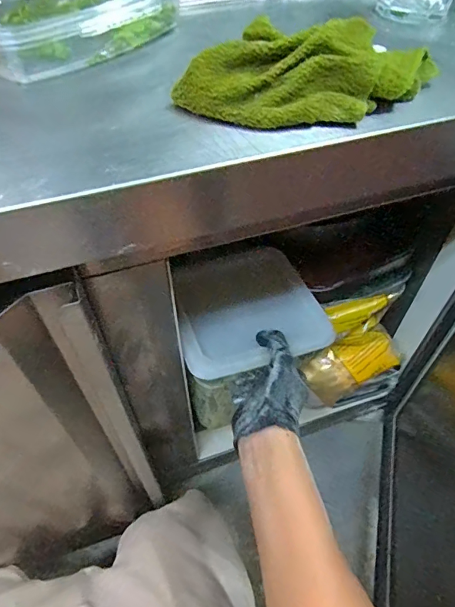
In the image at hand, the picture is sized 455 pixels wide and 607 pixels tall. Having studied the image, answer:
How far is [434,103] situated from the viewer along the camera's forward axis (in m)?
0.30

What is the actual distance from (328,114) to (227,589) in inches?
21.74

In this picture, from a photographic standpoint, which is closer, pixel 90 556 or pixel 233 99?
pixel 233 99

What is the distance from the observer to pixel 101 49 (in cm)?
35.6

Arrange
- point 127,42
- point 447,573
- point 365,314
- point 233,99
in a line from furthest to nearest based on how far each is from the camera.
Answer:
point 365,314 > point 447,573 > point 127,42 > point 233,99

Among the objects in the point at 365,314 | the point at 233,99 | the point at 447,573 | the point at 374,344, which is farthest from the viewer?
the point at 374,344

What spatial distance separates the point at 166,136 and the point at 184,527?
53.3cm

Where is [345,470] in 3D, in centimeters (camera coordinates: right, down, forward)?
(25.1, 35.5, 91.6)

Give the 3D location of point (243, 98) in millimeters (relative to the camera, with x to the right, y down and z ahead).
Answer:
(10, -129, 270)

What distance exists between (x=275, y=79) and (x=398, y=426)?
683mm

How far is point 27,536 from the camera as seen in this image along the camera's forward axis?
0.64 metres

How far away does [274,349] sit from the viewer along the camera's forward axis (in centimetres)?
48.1

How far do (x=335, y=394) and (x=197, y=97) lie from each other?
0.55 m

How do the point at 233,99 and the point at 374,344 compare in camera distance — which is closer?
the point at 233,99

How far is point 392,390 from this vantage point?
792mm

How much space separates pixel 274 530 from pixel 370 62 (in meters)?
0.37

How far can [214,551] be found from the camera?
586mm

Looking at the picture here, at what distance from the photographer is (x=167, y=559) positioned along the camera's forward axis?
54.2 centimetres

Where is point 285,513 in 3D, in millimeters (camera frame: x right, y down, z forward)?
(51, 186, 382)

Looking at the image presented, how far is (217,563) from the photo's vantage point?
56.9 cm

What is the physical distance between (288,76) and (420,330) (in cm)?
53.0

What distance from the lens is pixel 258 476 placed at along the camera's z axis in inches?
16.05
